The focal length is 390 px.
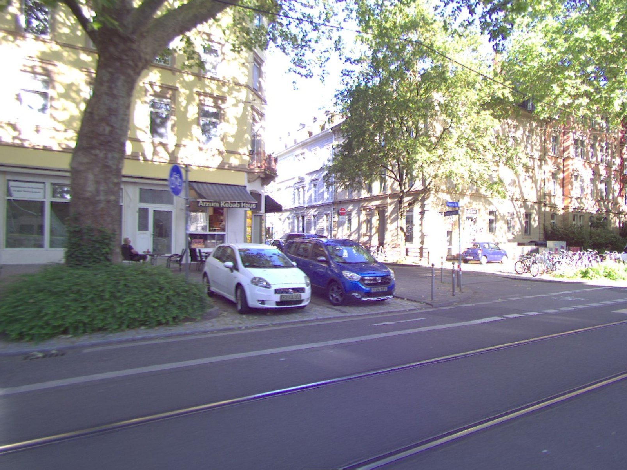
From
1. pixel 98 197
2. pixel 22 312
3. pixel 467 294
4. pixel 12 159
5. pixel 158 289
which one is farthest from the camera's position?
pixel 12 159

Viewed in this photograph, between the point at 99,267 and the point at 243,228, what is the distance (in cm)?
1306

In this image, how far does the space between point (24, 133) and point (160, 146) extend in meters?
5.13

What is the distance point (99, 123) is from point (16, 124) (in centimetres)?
1196

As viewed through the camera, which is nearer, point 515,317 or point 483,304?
point 515,317

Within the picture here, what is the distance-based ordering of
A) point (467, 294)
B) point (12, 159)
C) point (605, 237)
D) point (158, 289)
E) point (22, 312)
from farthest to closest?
point (605, 237) > point (12, 159) > point (467, 294) > point (158, 289) > point (22, 312)

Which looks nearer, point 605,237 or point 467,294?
point 467,294

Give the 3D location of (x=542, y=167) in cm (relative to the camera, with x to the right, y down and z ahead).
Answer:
(2109, -604, 3423)

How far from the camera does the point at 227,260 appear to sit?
9.26 metres

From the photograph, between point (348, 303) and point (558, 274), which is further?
point (558, 274)

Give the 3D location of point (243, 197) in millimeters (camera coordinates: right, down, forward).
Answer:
(-3311, -1709, 18881)

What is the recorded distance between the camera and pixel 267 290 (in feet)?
27.3

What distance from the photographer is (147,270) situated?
8185mm

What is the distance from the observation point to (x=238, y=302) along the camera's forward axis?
853 cm

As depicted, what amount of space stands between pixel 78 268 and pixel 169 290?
175cm

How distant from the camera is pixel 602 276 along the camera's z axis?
16343 millimetres

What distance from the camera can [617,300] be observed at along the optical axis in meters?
9.46

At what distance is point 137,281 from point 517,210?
108 ft

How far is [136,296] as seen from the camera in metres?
7.45

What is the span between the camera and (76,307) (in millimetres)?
6838

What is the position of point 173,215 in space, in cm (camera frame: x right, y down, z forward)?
(-681, -92, 1948)

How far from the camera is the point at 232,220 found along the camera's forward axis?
20898 millimetres

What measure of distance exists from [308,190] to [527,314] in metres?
37.6
